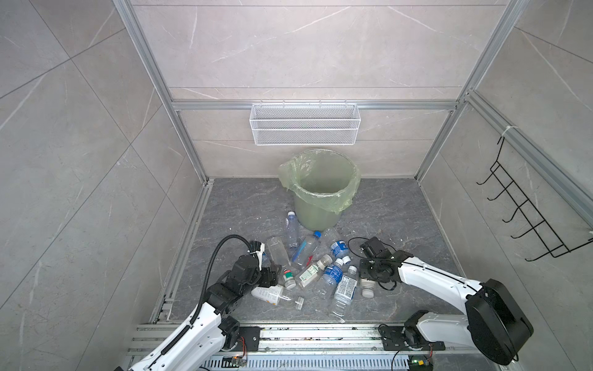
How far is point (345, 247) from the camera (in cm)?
90.7
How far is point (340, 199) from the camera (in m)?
0.809
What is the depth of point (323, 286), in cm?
86.4
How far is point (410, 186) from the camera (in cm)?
119.6
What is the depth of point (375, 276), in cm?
75.1
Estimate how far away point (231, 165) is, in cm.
119.6
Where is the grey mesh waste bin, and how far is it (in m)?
(315, 217), 0.971 m
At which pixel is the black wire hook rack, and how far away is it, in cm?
(507, 184), 73.9 cm
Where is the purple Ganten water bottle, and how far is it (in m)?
(292, 224), 1.028 m
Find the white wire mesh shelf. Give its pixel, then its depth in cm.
(303, 127), 95.3 cm
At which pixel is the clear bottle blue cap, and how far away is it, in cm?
(307, 245), 95.7 cm
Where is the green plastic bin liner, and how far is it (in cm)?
(322, 176), 101.5 cm
